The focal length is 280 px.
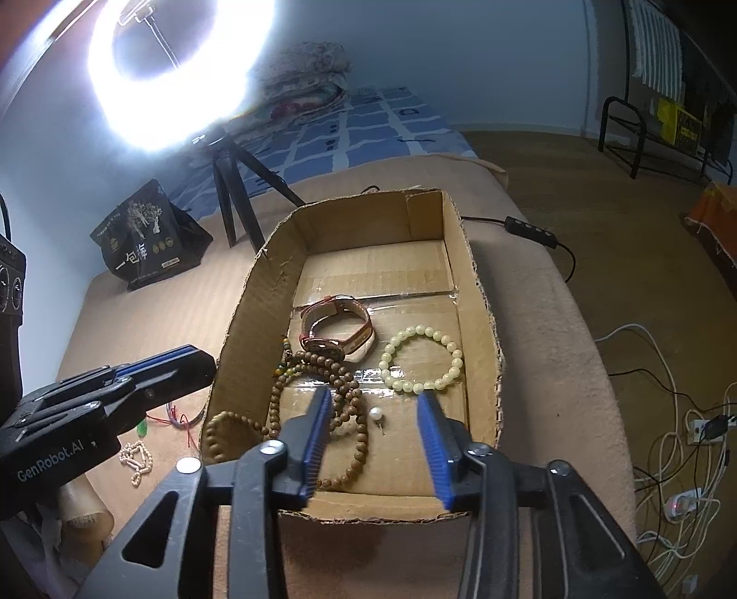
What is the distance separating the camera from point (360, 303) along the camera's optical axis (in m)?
0.237

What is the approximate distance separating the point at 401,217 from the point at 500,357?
0.187 m

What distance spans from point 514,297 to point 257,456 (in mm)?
243

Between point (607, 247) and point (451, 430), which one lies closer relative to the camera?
point (451, 430)

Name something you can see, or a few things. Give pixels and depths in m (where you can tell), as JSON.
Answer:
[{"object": "pale bead bracelet", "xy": [422, 360]}, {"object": "brown-strap watch", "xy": [339, 330], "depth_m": 0.247}, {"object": "cardboard box", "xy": [479, 295], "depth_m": 0.167}, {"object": "long wooden bead strand", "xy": [346, 396]}, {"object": "pearl earring", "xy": [377, 415], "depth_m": 0.189}]

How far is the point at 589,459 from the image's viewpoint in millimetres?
143

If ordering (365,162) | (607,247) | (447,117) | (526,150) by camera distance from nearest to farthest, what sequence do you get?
1. (365,162)
2. (607,247)
3. (526,150)
4. (447,117)

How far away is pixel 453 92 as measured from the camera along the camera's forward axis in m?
1.108

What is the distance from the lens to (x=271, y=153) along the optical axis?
0.687m

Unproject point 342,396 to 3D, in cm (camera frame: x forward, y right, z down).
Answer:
(20.1, -2.1, 5.6)

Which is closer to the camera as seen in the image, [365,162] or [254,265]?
[254,265]

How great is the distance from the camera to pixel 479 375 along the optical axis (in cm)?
16.6

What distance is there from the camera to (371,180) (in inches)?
15.89

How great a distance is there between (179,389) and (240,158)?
298 millimetres

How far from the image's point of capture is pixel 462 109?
118.2 centimetres

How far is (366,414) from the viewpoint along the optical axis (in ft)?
0.640

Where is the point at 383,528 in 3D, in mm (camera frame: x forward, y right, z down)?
(152, 9, 139)

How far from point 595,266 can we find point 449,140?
21.55 inches
